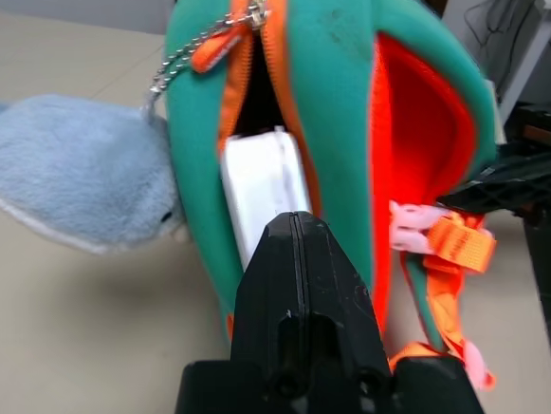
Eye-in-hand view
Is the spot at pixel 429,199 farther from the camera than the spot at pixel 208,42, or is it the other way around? The spot at pixel 429,199.
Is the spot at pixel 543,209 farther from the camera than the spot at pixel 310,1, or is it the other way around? The spot at pixel 543,209.
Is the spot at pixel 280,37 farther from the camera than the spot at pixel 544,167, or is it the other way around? The spot at pixel 544,167.
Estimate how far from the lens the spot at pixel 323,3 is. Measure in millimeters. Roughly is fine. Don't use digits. One hundred forty millimetres.
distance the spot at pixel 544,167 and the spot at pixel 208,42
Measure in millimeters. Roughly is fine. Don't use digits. One hundred eighty-five millimetres.
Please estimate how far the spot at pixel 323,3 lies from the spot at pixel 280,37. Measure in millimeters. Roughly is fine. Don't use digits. Twenty-one millimetres.
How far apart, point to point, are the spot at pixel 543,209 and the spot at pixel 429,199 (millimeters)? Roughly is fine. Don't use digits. Seventy-eight millimetres.
